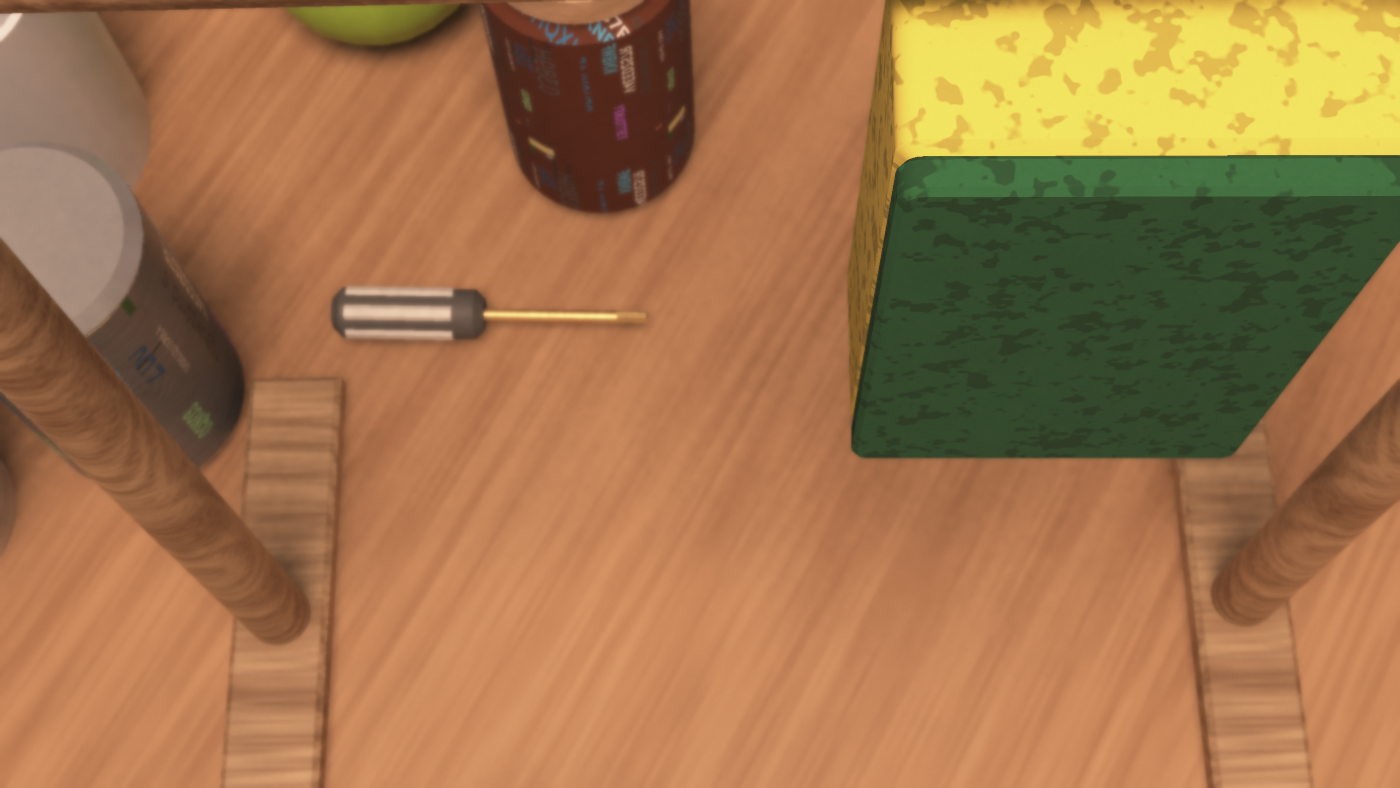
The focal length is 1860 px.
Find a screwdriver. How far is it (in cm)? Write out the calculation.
Position in the image: (440, 313)
Endpoints: (331, 312), (646, 317)
Size in pixels = √((646 - 331)² + (317 - 312)²) = 315 px
True size ≈ 10.4 cm
Distance = focal length · true size / size in pixels = 1860 · 10.4 / 315 = 61.4 cm
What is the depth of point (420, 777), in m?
0.575
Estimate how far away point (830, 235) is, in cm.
63.8
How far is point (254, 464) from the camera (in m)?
0.599
